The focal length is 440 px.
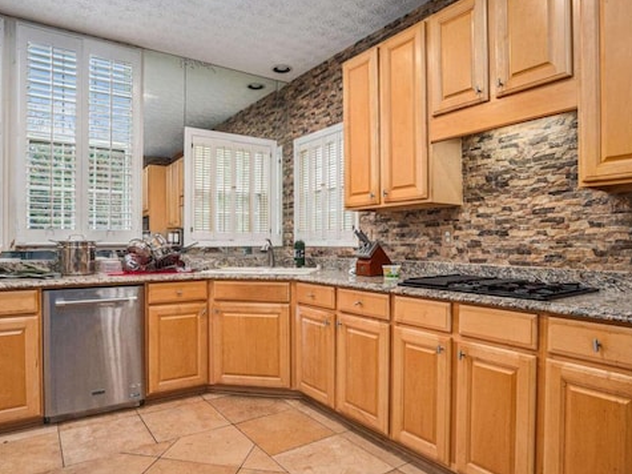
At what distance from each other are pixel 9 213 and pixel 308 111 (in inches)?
98.9

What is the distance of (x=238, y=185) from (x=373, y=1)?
6.26 feet

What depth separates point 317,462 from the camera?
7.48 ft

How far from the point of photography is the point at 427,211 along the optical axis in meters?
2.98

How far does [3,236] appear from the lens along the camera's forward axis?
308 centimetres

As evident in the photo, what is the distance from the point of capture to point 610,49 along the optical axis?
5.97ft

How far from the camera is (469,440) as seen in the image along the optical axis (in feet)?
6.46

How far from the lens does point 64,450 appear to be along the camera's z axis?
2391 millimetres

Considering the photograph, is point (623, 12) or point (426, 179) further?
point (426, 179)

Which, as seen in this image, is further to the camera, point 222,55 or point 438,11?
point 222,55

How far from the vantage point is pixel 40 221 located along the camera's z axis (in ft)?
10.5

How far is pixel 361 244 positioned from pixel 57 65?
8.62ft

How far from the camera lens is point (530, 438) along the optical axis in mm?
1736

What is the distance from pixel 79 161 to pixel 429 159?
2.59 meters

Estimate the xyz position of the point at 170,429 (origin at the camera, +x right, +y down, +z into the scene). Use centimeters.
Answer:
(-89, 118, 268)

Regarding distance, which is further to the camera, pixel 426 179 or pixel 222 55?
pixel 222 55

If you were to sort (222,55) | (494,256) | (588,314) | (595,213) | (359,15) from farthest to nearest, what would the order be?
(222,55) → (359,15) → (494,256) → (595,213) → (588,314)

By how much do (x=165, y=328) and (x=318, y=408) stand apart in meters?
1.21

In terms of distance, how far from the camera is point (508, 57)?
218 cm

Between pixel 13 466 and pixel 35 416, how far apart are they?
486mm

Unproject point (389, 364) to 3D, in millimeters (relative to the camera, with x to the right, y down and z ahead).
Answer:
(394, 688, 2379)

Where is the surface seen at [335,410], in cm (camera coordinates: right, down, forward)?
(12, 109, 275)

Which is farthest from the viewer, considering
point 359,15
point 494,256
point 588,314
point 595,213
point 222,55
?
point 222,55
